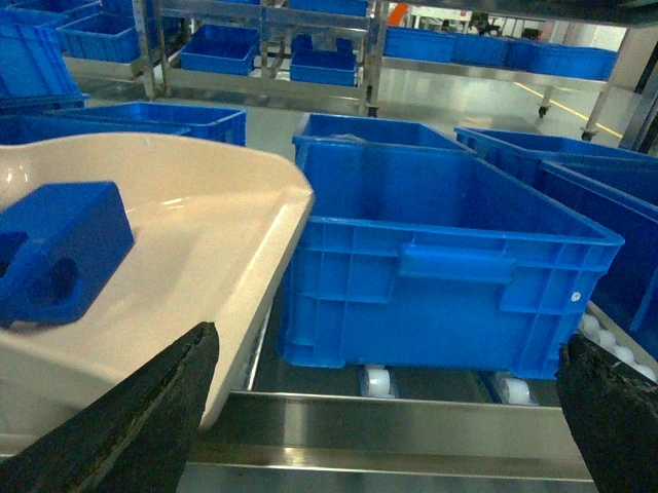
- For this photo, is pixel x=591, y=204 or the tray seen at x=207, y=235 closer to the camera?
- The tray seen at x=207, y=235.
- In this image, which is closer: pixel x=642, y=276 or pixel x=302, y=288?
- Pixel x=302, y=288.
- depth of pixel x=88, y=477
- ~2.4 inches.
